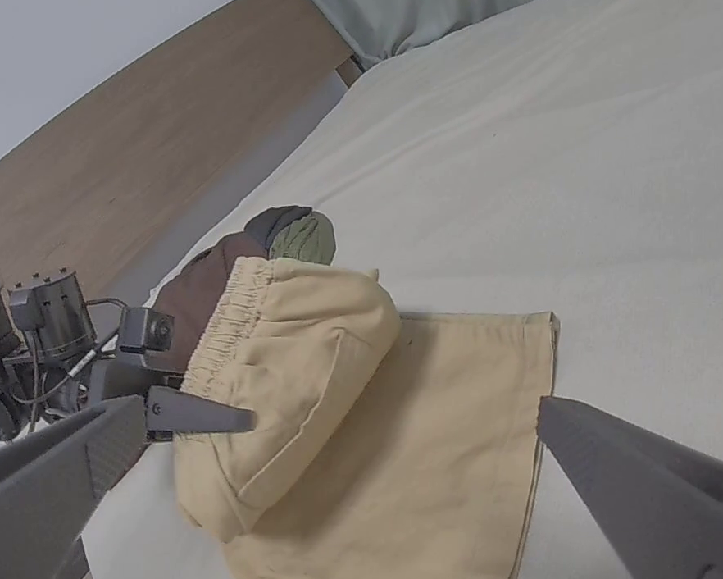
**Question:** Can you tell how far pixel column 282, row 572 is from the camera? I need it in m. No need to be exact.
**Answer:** about 0.29 metres

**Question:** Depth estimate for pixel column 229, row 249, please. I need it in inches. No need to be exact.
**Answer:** about 28 inches

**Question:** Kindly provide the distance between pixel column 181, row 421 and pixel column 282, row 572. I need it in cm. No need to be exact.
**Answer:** about 14 centimetres

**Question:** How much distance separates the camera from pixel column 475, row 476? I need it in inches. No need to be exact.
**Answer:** about 11 inches

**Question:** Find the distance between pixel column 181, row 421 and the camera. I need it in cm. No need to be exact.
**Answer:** about 25 centimetres

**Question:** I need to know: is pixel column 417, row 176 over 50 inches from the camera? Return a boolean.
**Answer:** false

